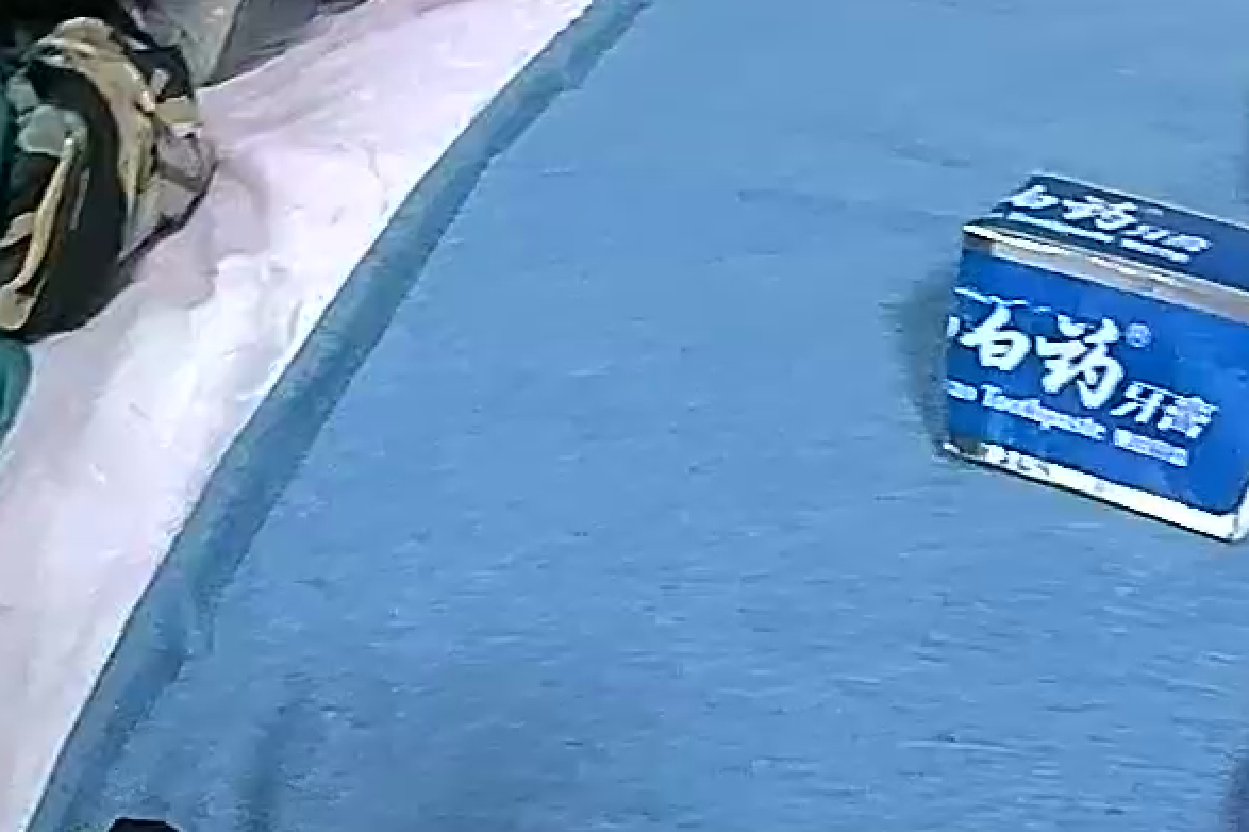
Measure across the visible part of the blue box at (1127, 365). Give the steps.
Real size: about 7.5 cm
Endpoints: (1088, 498), (1176, 206)
Size in the image = sqrt((1176 - 1088)^2 + (498 - 206)^2) = 305 px
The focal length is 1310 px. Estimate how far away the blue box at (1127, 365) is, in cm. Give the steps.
Distance = focal length * real size / size in the image = 1310 * 7.5 / 305 = 32.2 cm
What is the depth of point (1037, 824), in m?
0.251
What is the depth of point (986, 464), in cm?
32.3
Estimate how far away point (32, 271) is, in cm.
39.3
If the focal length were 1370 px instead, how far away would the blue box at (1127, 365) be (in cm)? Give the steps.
Distance = focal length * real size / size in the image = 1370 * 7.5 / 305 = 33.7 cm
